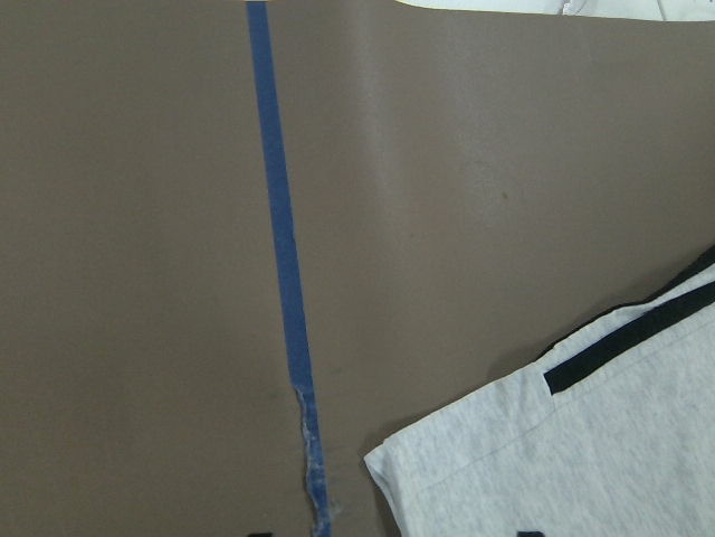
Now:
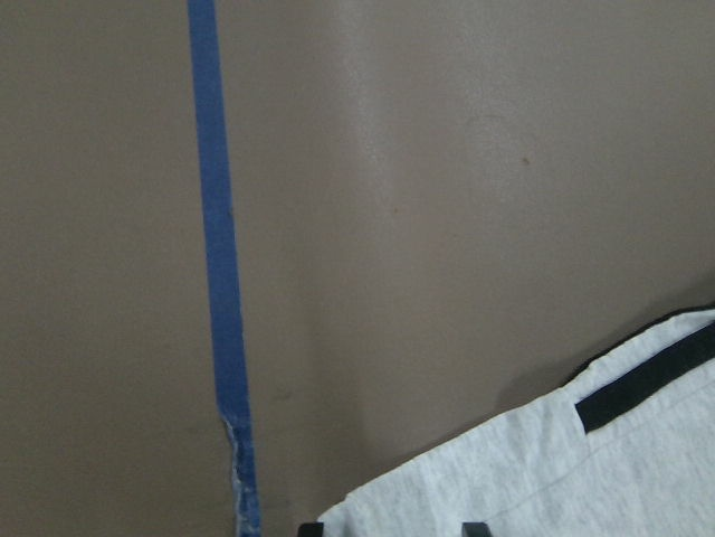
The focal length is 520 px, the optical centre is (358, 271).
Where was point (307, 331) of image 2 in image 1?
[351, 324]
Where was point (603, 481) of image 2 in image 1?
[566, 429]
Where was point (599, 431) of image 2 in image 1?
[561, 393]
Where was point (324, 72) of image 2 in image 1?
[355, 131]
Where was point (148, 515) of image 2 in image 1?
[246, 455]
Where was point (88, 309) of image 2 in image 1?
[196, 310]
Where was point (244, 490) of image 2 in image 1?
[311, 438]
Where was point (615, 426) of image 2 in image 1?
[573, 390]
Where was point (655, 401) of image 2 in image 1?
[602, 372]
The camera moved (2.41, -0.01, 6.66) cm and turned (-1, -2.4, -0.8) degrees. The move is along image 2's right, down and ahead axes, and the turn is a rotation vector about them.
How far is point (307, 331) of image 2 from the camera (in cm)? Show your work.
Match in image 1: (351, 324)
Lens distortion: small
Without the rotation = (351, 324) rotated by (1, 2.4, 0.8) degrees = (372, 315)
Parallax in x = 372 − 307 = 65 px
Pixels from centre = 372 − 358 = 14 px
Depth = (focal length × move right − pixels from centre × move ahead) / parallax = (520 × 2.41 − 14 × 6.66) / 65 = (1253.2 − 93.24) / 65 = 1159.96 / 65 = 17.8 cm
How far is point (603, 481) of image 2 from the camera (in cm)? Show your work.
Match in image 1: (566, 429)
Lens distortion: small
Without the rotation = (566, 429) rotated by (1, 2.4, 0.8) degrees = (588, 425)
Parallax in y = 425 − 481 = -56 px
Pixels from centre = 425 − 271 = 154 px
Depth = (focal length × move down − pixels from centre × move ahead) / parallax = (520 × (-0.01) − 154 × 6.66) / (-56) = (-5.2 − 1025.64) / (-56) = -1030.84 / (-56) = 18.4 cm
